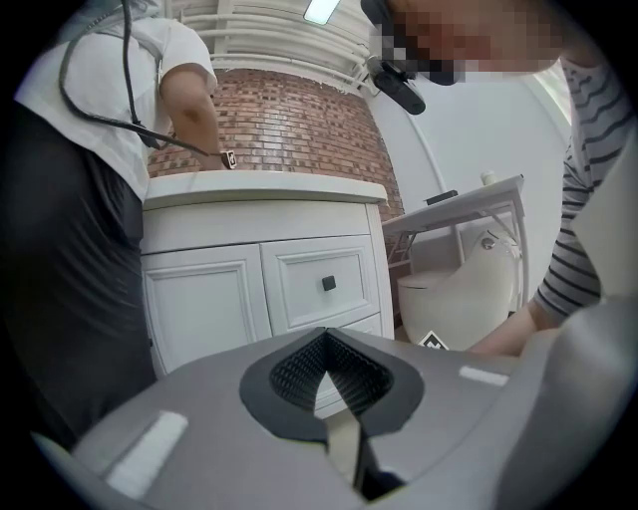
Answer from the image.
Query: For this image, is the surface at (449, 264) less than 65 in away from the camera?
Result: yes
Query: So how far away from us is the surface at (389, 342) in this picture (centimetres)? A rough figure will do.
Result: around 8 cm
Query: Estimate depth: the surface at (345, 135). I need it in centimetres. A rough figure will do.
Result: around 106 cm
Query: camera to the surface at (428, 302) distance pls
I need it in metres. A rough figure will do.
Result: around 0.59 m
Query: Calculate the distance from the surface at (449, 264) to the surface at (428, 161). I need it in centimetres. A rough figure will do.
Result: around 80 cm
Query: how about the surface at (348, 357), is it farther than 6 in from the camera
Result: no
